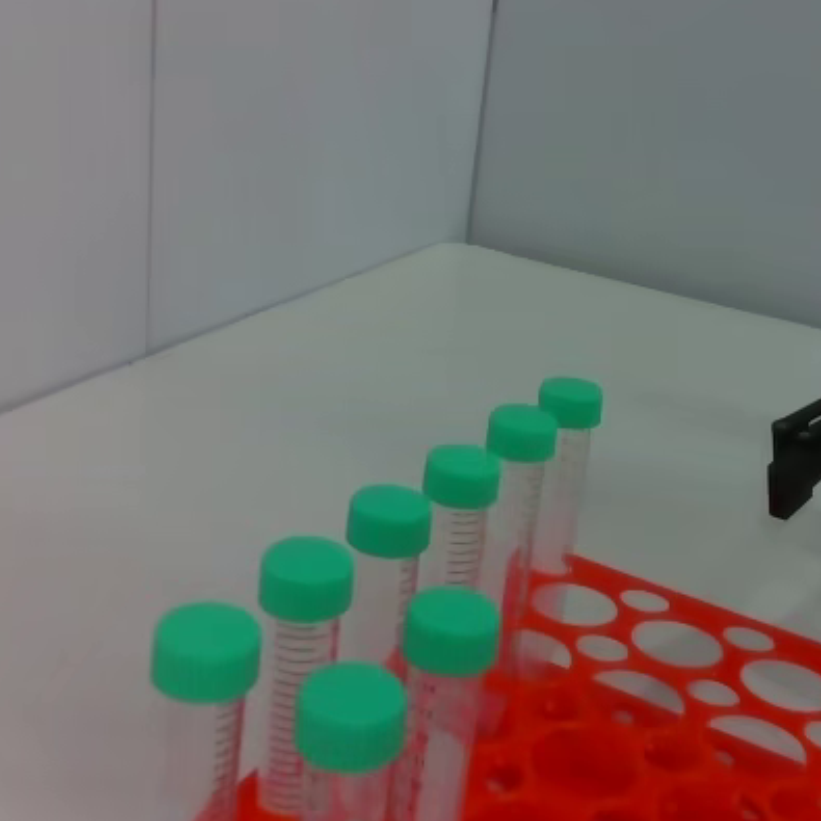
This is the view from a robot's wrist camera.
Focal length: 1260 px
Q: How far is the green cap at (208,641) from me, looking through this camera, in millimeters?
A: The camera is 248 millimeters from the green cap at (208,641).
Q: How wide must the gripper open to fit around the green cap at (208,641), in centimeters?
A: 2.0 centimeters wide.
